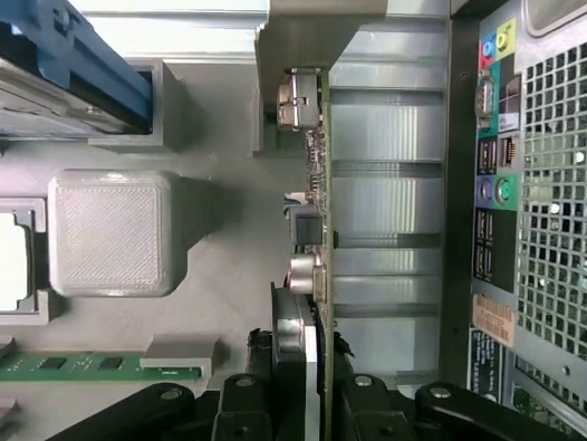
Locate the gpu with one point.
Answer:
(317, 203)

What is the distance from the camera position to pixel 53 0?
99 millimetres

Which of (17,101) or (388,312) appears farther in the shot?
(388,312)

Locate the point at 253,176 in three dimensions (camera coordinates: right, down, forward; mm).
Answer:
(-21, -23, 235)

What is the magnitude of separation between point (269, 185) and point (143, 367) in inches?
4.42

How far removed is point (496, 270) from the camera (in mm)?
212

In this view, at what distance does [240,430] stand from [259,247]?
6.15 inches

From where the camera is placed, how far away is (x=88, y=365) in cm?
22.0

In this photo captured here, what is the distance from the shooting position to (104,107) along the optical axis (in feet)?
0.477

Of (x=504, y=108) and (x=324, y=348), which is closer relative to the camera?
(x=324, y=348)

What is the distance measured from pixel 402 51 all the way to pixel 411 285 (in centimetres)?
13.0

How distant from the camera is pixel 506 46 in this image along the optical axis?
0.202 m

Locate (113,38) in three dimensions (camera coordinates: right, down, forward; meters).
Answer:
(-0.097, -0.098, 0.230)

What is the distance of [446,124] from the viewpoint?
9.09 inches

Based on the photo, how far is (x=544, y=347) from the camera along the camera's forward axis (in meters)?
0.177

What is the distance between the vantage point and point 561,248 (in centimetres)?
16.7

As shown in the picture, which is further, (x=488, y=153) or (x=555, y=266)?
(x=488, y=153)

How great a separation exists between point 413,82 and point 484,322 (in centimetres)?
13.2
